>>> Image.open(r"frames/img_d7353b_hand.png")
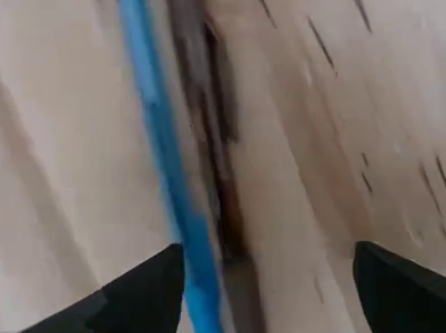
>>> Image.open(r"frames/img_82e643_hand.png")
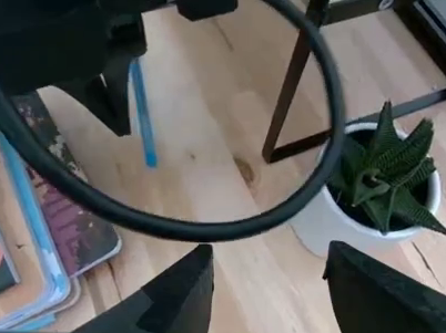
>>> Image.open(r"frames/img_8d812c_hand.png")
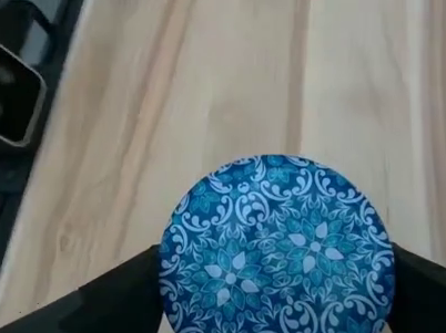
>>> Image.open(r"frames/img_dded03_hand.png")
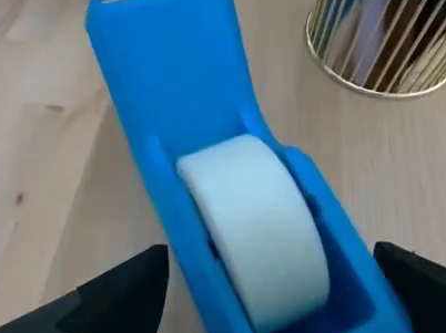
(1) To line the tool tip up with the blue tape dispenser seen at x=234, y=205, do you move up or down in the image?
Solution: Direction: up.
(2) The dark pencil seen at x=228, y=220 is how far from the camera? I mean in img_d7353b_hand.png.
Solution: Close to 4.8 inches.
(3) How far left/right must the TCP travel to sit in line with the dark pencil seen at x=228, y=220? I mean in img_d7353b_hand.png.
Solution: 0.5 inches left or so.
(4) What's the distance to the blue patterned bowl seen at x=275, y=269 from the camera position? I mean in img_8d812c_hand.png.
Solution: It's about 3.6 inches away.
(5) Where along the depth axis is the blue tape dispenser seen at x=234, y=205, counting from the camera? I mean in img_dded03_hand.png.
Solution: Somewhere near 3.2 inches.
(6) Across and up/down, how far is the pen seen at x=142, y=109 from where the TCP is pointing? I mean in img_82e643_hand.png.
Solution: Just 3.5 inches left and 0.7 inches up.
